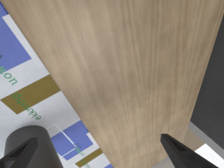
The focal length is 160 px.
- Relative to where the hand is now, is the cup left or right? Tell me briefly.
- Left, no doubt.
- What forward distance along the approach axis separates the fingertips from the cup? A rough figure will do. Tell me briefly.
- Close to 53mm.
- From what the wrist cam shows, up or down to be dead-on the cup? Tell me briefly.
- Down.
